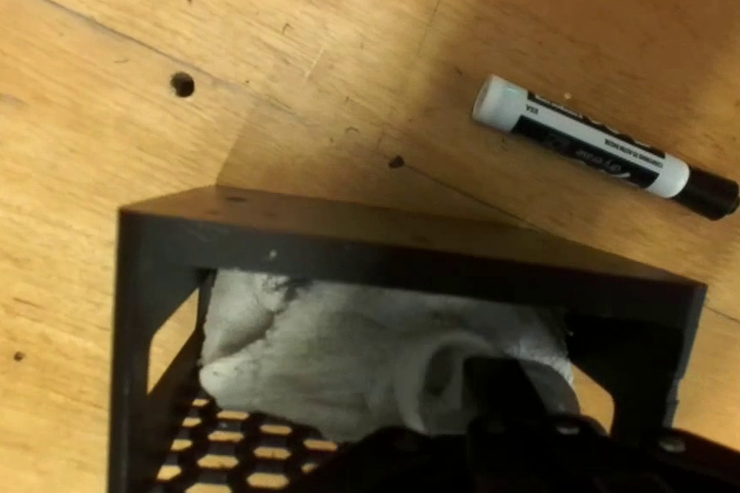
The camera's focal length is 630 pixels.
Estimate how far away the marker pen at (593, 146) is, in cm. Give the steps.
Real size ≈ 12.0 cm
Endpoints: (477, 95), (736, 210)
Size in pixels = √((736 - 477)² + (210 - 95)²) = 283 px
Distance from the camera = focal length · real size / size in pixels = 630 · 12.0 / 283 = 26.7 cm
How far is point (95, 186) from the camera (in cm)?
25.5
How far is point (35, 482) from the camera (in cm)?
28.2
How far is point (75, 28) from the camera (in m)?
0.241
